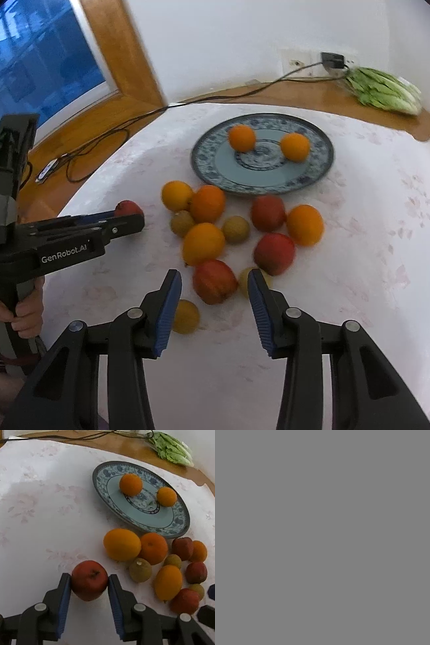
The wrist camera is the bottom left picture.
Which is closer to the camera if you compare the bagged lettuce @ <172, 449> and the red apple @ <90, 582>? red apple
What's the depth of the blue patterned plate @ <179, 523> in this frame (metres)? 0.214
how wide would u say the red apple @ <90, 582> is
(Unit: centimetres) 2.9
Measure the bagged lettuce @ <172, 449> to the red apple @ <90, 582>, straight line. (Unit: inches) 21.1
